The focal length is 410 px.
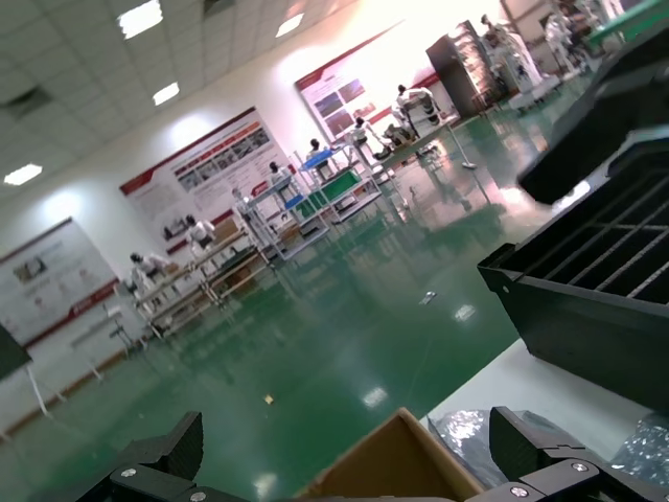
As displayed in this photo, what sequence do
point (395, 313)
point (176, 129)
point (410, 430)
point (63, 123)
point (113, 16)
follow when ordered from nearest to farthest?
point (410, 430) < point (395, 313) < point (113, 16) < point (63, 123) < point (176, 129)

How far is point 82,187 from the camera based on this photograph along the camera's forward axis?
643.5cm

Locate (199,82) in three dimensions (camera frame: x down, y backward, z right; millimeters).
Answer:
(-2697, -6589, -2143)

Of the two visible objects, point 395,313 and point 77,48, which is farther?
point 77,48

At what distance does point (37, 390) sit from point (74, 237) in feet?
7.65

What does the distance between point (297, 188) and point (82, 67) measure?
321.8cm

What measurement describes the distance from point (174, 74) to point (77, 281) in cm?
349.7

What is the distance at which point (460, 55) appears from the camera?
6.46m

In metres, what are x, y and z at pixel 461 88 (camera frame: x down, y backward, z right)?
(-2.630, -6.680, 2.123)

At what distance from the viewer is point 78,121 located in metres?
5.56

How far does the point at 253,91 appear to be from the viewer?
23.190 feet

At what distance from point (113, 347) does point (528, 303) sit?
7055 mm

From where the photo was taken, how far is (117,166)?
657.6cm

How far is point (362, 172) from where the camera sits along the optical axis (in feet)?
21.91

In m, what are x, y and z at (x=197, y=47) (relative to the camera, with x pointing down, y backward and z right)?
(-2.789, -5.635, -1.866)

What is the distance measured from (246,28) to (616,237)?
6.48 metres

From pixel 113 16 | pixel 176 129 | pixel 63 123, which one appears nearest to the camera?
pixel 113 16

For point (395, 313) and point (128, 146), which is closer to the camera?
point (395, 313)

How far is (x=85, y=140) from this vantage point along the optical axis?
609.9 centimetres

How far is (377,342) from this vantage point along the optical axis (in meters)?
2.59

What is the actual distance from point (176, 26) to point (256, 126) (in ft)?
7.59

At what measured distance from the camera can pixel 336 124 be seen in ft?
23.91
